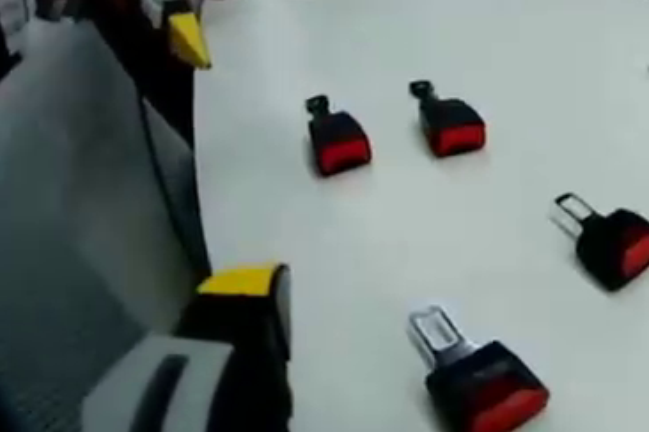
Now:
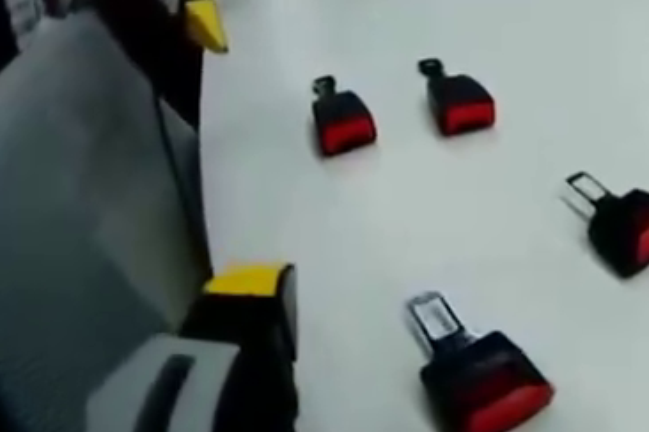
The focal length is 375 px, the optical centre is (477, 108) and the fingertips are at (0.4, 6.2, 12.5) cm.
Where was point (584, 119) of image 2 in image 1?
[570, 141]
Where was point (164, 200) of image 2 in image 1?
[152, 216]
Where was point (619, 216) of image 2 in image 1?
[605, 235]
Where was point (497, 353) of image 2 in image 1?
[496, 362]
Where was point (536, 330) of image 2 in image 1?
[531, 340]
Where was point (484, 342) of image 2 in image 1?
[483, 352]
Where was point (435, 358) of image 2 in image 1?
[438, 367]
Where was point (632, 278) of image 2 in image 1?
[618, 292]
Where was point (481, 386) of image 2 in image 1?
[482, 392]
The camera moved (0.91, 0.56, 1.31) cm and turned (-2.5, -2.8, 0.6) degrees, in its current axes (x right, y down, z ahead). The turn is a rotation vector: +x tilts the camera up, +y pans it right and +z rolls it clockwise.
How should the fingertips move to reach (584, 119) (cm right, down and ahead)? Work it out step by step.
Same point in image 1: (570, 141)
Lens distortion: small
Without the rotation = (570, 141) rotated by (2.5, 2.8, -0.6) degrees = (590, 124)
Parallax in x = 590 − 584 = 6 px, too small to triangulate
Depth ≈ 35.2 cm
Right of the camera ≈ 10.3 cm
Down from the camera ≈ 1.1 cm
Offset = (right, down, depth) − fingertips = (10.3, 1.1, 35.2) − (0.4, 6.2, 12.5) = (9.9, -5.1, 22.7) cm
Between the fingers? no
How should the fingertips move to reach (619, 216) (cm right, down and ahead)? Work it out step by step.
Same point in image 1: (605, 235)
Lens distortion: too large to triangulate
Depth ≈ 21.1 cm
Right of the camera ≈ 8.7 cm
Down from the camera ≈ 6.7 cm
Offset = (right, down, depth) − fingertips = (8.7, 6.7, 21.1) − (0.4, 6.2, 12.5) = (8.3, 0.5, 8.6) cm
Between the fingers? no
